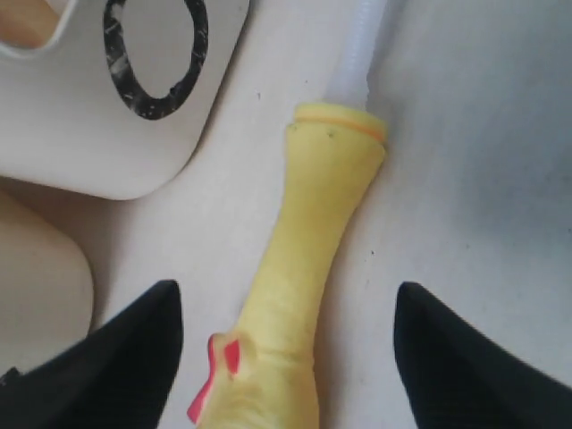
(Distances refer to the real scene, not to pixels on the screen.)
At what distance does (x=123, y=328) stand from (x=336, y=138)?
0.108m

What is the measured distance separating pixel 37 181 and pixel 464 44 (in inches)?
7.68

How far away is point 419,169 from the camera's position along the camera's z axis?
0.181 meters

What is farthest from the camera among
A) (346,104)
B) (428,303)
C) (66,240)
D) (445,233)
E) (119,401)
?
(66,240)

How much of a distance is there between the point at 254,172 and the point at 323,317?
77 millimetres

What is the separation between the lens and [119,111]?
0.193 m

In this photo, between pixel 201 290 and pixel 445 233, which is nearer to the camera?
pixel 445 233

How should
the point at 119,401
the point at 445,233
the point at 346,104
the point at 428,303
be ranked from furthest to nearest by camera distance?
the point at 346,104 > the point at 445,233 > the point at 428,303 > the point at 119,401

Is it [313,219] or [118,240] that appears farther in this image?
[118,240]

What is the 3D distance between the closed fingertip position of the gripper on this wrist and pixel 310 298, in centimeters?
4.9

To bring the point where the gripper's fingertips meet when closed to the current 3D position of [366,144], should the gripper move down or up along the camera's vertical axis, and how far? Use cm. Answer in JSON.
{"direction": "up", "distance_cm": 5.2}

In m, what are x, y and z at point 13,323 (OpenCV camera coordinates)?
(-0.122, 0.058, 0.200)

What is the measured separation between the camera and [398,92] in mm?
194

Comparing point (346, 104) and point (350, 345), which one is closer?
point (350, 345)

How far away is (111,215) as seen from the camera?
0.833 feet

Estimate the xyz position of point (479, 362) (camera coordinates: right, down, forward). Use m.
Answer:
(0.035, 0.030, 0.079)

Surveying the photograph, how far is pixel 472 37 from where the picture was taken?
186 mm

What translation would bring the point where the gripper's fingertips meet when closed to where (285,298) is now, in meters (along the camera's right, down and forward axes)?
(-0.002, 0.007, 0.044)

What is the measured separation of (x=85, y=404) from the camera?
6.7cm

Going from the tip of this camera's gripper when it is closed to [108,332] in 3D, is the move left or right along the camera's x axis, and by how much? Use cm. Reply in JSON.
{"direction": "left", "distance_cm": 3.7}

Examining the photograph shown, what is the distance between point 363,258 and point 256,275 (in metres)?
0.044

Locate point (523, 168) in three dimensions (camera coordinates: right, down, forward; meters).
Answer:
(0.087, -0.010, 0.163)

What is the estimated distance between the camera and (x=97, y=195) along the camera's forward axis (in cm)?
22.8

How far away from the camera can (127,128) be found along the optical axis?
7.90 inches

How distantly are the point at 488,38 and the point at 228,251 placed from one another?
5.73 inches

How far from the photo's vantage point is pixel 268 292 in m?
0.165
